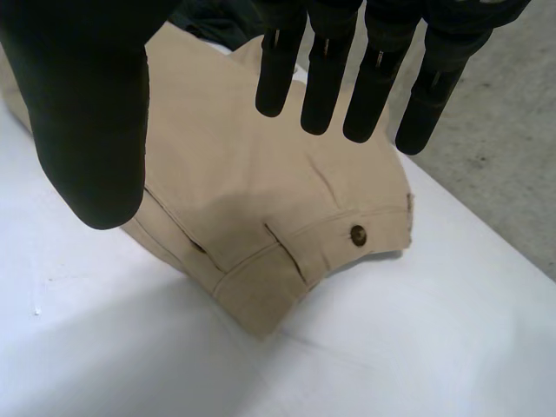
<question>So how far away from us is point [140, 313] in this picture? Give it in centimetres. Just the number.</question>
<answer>18.0</answer>
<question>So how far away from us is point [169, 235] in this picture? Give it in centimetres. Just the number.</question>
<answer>22.7</answer>
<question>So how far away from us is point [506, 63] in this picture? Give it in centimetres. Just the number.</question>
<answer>52.5</answer>
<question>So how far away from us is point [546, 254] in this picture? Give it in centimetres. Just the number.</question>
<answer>54.1</answer>
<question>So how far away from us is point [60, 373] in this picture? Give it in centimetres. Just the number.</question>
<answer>14.6</answer>
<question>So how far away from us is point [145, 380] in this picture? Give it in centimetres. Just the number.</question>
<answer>15.8</answer>
